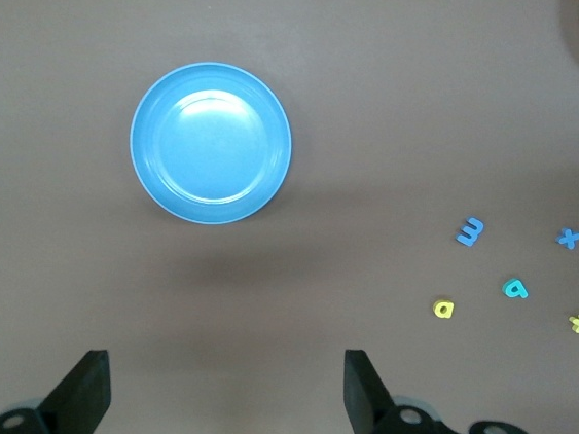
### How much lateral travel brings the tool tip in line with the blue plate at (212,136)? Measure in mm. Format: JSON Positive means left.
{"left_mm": 42}

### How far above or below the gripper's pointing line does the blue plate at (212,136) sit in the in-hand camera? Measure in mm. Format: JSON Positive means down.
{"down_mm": -123}

